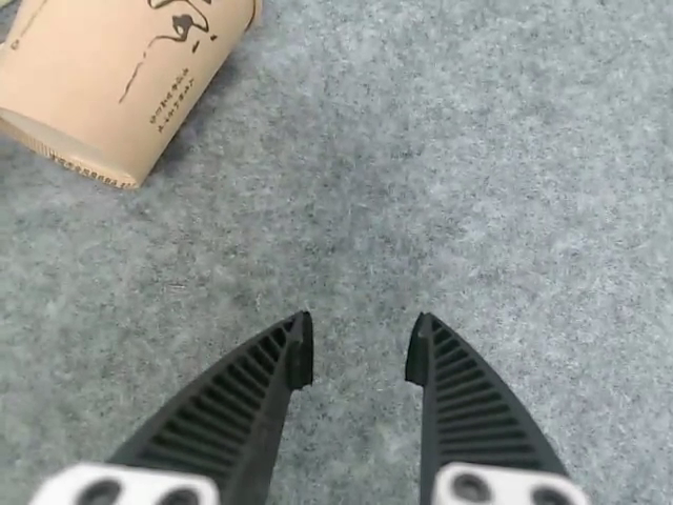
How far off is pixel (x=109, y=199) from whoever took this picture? 7.4 inches.
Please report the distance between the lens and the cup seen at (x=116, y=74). The cup seen at (x=116, y=74) sits about 5.8 inches away.
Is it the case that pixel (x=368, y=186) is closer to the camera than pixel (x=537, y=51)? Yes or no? Yes.
